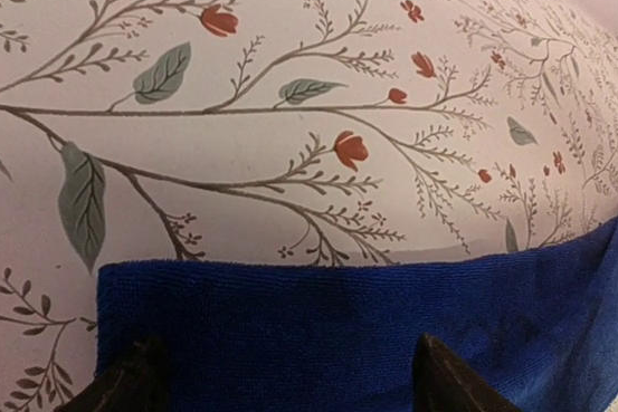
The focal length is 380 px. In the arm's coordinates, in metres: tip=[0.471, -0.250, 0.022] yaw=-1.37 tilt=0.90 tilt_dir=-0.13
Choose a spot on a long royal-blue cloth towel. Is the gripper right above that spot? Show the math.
Long royal-blue cloth towel: pixel (283, 352)
Going straight down, the gripper lands at: (273, 353)
Offset right in the picture ≈ 0.003 m
Offset up in the picture ≈ 0.000 m
Picture right, in the arm's axes = (cos(yaw), sin(yaw)) = (cos(-1.37), sin(-1.37)) = (0.199, -0.980)
Picture up, in the arm's axes = (-sin(yaw), cos(yaw)) = (0.980, 0.199)
Move = offset right × picture right + offset up × picture up = 0.003 × (0.199, -0.980) + 0.000 × (0.980, 0.199) = (0.001, -0.003) m
Target = tip + move = (0.471, -0.250) + (0.001, -0.003) = (0.472, -0.253) m
Length of the move = √(0.001² + (-0.003)²) = 0.003 m
Lined up (within 0.02 m)? 0.003 < 0.02, so yes
